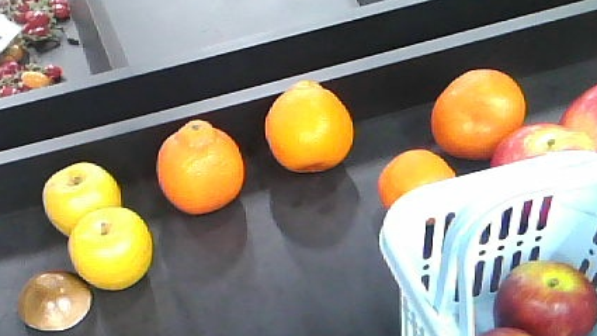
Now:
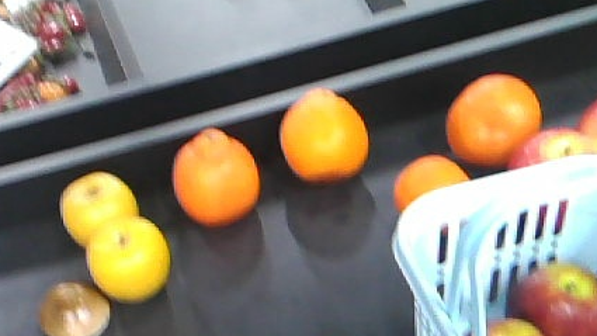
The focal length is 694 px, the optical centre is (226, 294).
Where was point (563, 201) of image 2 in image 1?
[548, 197]
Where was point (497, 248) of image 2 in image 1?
[483, 242]
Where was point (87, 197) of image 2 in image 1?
[71, 187]
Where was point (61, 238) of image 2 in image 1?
[43, 226]
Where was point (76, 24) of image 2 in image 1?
[60, 12]
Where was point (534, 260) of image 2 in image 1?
[518, 254]
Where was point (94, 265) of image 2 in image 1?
[76, 253]
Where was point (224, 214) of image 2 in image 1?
[208, 204]
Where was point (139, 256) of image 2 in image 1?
[121, 245]
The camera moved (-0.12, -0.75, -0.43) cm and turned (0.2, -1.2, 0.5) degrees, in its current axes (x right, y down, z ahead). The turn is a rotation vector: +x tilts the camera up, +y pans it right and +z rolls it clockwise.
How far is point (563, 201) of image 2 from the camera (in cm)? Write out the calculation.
In image 1: (548, 197)
Lens distortion: small
With the camera's turn undone = (548, 197) rotated by (-0.2, 1.2, -0.5) degrees = (565, 196)
Shift in y = 196 - 201 = -5 px, too small to triangulate
Estimated depth ~ 55.5 cm
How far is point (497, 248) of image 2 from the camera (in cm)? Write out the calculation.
In image 1: (483, 242)
Lens distortion: small
With the camera's turn undone = (483, 242) rotated by (-0.2, 1.2, -0.5) degrees = (499, 242)
Shift in y = 242 - 248 = -6 px, too small to triangulate
Estimated depth ~ 57.6 cm
